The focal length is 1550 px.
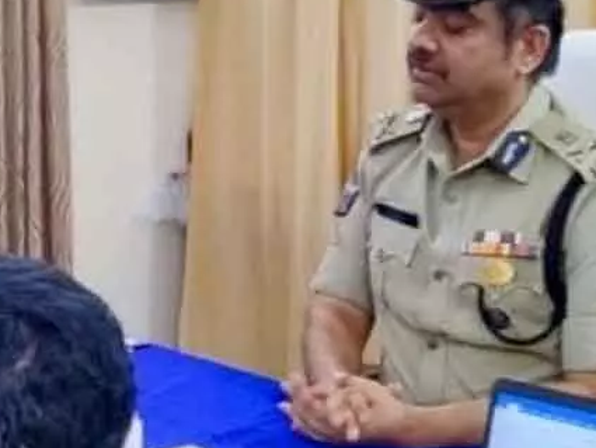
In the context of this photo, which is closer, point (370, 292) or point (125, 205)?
point (370, 292)

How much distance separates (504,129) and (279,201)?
5.88 ft

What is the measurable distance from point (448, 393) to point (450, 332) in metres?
0.09

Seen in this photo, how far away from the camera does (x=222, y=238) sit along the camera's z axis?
4.10m

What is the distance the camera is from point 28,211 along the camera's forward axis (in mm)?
3741

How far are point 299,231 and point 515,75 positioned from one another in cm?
178

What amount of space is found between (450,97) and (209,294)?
6.48ft

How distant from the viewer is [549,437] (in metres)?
1.45

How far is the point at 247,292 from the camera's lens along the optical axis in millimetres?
4078

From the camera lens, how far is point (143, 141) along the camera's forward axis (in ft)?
13.6

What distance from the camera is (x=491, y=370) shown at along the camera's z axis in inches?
87.6

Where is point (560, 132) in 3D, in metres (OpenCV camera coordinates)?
(0.37, -0.13, 2.26)

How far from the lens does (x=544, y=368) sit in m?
2.22

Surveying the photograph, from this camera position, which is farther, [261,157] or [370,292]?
[261,157]

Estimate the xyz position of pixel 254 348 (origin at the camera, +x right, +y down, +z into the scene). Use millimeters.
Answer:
(-116, 331, 4121)

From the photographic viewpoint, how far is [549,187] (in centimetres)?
222

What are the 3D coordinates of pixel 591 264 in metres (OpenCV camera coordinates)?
(0.40, 0.06, 2.16)

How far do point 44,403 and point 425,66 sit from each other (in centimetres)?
149

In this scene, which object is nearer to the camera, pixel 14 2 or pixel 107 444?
pixel 107 444

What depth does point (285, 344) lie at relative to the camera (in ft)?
13.4

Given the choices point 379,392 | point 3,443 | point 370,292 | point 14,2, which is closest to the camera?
point 3,443

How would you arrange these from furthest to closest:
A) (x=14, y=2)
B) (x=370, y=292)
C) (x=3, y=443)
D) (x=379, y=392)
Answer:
(x=14, y=2) > (x=370, y=292) > (x=379, y=392) > (x=3, y=443)

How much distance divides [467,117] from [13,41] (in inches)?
64.6
